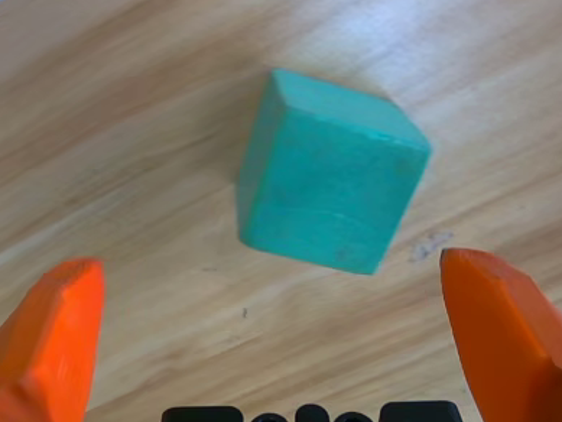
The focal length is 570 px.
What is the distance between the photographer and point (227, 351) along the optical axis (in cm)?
22.2

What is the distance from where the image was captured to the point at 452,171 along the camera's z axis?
0.639 feet

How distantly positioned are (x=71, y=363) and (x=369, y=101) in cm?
11.0

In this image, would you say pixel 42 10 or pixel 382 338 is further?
pixel 382 338

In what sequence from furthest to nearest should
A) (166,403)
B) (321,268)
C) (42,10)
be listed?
(166,403), (321,268), (42,10)

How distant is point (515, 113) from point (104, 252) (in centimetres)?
14.4

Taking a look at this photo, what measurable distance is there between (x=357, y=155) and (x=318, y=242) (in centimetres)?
2.6

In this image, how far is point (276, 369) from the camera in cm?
22.8

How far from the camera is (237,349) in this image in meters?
0.22

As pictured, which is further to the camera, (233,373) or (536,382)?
(233,373)

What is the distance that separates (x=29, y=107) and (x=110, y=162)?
0.03 m

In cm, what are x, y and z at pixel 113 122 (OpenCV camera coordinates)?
(-5.2, -2.8, 17.6)

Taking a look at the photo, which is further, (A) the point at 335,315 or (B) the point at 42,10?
(A) the point at 335,315

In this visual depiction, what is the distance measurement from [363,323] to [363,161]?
94 mm

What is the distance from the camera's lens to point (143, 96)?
0.17m

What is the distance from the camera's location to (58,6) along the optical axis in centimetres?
16.0

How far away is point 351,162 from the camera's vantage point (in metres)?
0.14

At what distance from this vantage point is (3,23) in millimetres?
160

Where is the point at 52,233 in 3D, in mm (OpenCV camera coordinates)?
(-79, 8, 192)

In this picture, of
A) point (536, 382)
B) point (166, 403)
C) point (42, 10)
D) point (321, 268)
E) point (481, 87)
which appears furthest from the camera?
point (166, 403)

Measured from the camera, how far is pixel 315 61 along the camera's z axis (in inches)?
6.86

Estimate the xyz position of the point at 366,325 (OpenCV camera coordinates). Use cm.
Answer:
(3.3, 4.5, 22.1)

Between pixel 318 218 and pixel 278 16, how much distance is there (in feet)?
0.20
